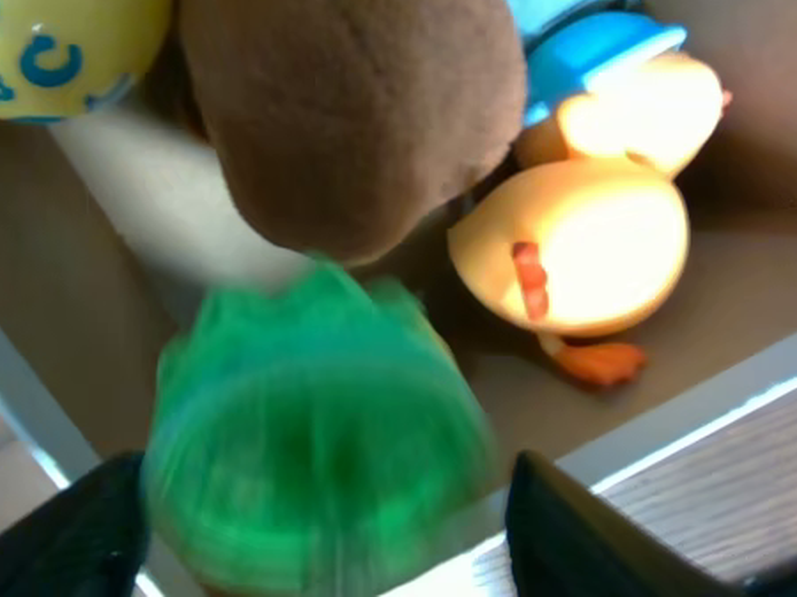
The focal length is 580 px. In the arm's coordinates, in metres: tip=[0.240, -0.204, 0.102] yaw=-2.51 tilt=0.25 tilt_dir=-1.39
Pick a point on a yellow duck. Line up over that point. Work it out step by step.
Yellow duck: at (569, 245)
Going straight down, the gripper lands at: (311, 462)
Gap right in the image ≈ 0.067 m
Gap up in the image ≈ 0.031 m
Image right, in the arm's axes = (cos(yaw), sin(yaw)) = (cos(-2.51), sin(-2.51)) = (-0.807, -0.590)
Image up, in the arm's axes = (-sin(yaw), cos(yaw)) = (0.590, -0.807)
Move = gap right × image right + gap up × image up = 0.067 × (-0.807, -0.590) + 0.031 × (0.590, -0.807) = (-0.036, -0.065) m
Goal = tip + move = (0.240, -0.204) + (-0.036, -0.065) = (0.204, -0.269) m
Distance to move = √((-0.036)² + (-0.065)²) = 0.074 m
Lined up before the move (within 0.02 m)? 0.074 ≥ 0.02, so no
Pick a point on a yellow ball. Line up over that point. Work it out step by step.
Yellow ball: at (29, 36)
Going straight down, the gripper lands at: (311, 462)
Gap right in the image ≈ -0.050 m
Gap up in the image ≈ 0.074 m
Image right, in the arm's axes = (cos(yaw), sin(yaw)) = (cos(-2.51), sin(-2.51)) = (-0.807, -0.590)
Image up, in the arm's axes = (-sin(yaw), cos(yaw)) = (0.590, -0.807)
Move = gap right × image right + gap up × image up = -0.050 × (-0.807, -0.590) + 0.074 × (0.590, -0.807) = (0.084, -0.030) m
Goal = tip + move = (0.240, -0.204) + (0.084, -0.030) = (0.324, -0.234) m
Distance to move = √(0.084² + (-0.030)²) = 0.089 m
Lined up before the move (within 0.02 m)? 0.089 ≥ 0.02, so no
